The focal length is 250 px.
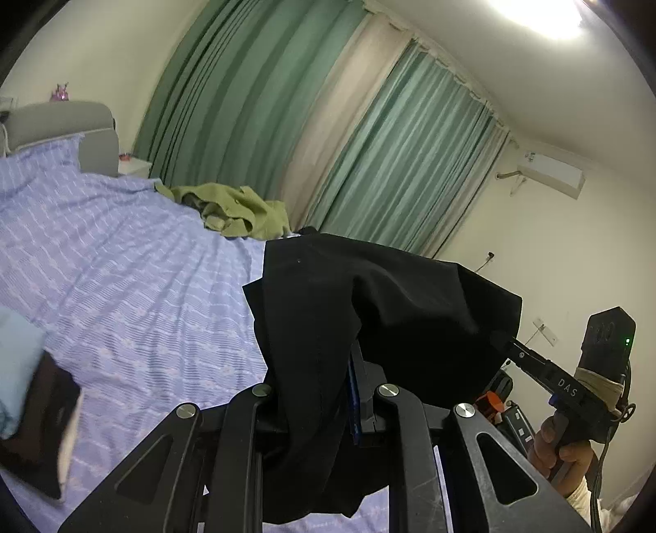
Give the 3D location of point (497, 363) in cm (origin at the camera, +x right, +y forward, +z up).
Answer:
(16.2, 18.6, -7.8)

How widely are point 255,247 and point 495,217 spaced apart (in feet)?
8.683

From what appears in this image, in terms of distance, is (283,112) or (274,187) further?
(274,187)

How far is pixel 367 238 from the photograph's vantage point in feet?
7.975

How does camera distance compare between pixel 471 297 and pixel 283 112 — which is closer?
pixel 471 297

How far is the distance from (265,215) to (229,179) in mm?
986

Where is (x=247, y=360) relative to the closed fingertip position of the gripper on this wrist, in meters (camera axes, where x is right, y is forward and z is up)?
(-0.186, 0.440, -0.161)

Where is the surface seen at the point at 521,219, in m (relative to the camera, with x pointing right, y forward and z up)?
(2.129, 2.062, 0.644)

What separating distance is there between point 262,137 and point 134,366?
1.919 metres

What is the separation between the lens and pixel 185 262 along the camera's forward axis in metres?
0.744

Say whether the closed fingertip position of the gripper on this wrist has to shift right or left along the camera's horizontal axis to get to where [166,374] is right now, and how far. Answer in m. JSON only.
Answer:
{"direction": "left", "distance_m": 0.326}

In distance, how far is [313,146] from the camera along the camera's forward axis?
6.142ft

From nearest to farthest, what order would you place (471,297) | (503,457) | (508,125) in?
1. (503,457)
2. (471,297)
3. (508,125)

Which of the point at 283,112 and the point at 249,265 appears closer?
the point at 249,265

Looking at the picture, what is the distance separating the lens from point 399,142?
76.81 inches

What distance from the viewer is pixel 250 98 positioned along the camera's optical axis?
5.144ft

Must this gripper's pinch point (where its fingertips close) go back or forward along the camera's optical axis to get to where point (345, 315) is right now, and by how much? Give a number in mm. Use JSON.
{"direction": "back", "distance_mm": 32}

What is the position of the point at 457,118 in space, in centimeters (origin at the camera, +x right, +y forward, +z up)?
(132.7, 187.9, 159.6)

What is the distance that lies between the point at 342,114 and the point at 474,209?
74.13 inches

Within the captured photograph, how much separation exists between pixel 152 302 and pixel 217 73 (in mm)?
1901

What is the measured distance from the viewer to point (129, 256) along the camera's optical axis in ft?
2.017

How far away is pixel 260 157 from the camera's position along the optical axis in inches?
73.34

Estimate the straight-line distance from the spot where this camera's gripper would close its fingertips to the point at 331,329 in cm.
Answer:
3.9

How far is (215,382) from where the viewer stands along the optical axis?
1.569 feet

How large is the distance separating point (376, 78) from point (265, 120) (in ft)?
3.336

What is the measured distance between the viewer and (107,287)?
1.564ft

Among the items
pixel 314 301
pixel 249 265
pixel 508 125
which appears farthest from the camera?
pixel 508 125
